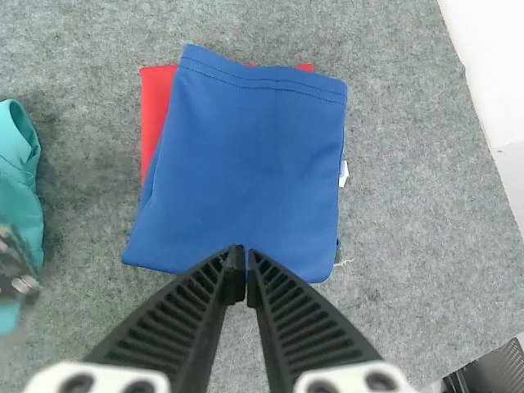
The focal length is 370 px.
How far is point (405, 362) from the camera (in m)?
0.360
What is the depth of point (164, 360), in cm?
8.1
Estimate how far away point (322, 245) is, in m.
0.266
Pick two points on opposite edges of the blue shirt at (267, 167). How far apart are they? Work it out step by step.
Physical size ~ 17.9 cm
Endpoints: (143, 155), (347, 176)
Size in pixels = sqrt((347 - 143)**2 + (176 - 155)**2) = 205 px
